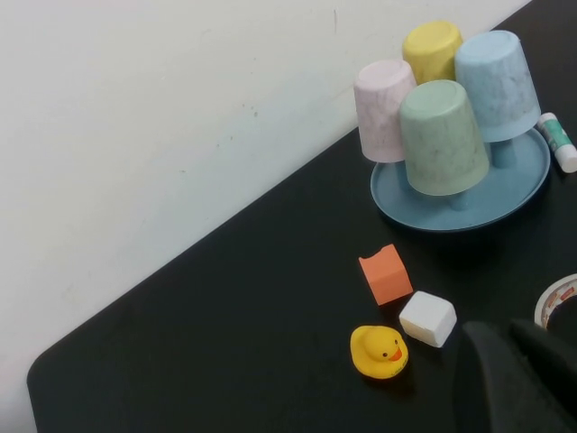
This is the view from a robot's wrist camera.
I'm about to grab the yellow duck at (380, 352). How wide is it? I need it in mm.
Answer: Just about 46 millimeters.
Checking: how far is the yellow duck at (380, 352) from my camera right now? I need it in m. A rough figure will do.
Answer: 0.43 meters, roughly.
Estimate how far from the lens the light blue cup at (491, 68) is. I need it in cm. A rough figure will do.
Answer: Its depth is about 48 centimeters.
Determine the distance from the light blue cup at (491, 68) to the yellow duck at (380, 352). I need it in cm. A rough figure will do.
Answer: Roughly 26 centimeters.
